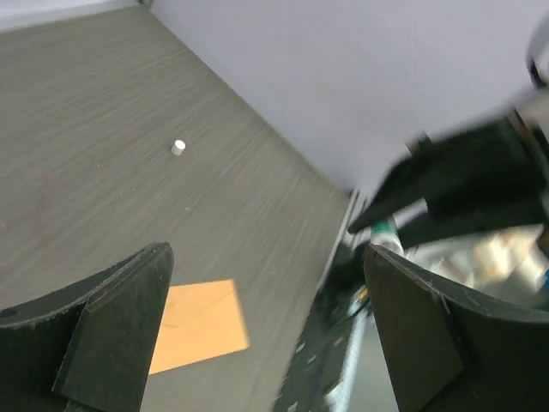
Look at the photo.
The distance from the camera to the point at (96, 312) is 8 cm.
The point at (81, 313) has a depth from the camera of 8 cm.
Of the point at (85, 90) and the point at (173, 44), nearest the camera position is the point at (85, 90).
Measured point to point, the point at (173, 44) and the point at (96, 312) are 84 cm apart.
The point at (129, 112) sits 61 cm from the camera.
